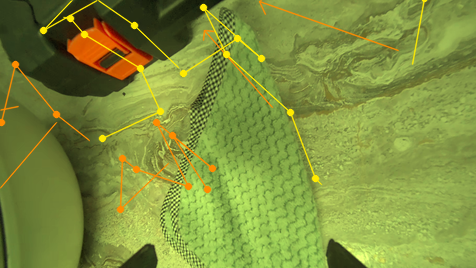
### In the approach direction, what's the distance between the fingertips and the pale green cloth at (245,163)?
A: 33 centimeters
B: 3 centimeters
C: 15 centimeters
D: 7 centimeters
D

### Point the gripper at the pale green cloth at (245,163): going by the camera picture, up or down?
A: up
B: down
A

